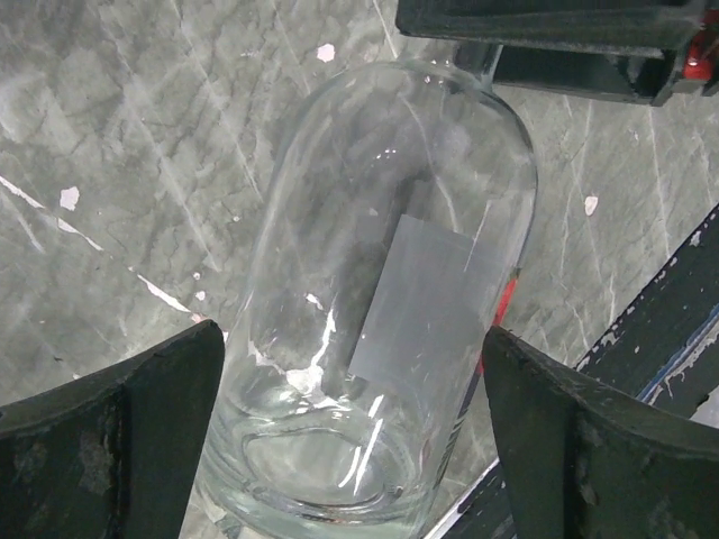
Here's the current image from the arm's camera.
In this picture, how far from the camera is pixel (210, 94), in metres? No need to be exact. 0.19 metres
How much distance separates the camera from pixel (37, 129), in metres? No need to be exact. 0.17 metres
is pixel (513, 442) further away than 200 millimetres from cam no
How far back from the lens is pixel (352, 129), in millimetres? 206 millimetres
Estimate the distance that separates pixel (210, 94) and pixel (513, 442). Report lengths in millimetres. 159 millimetres
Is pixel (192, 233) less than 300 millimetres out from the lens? yes
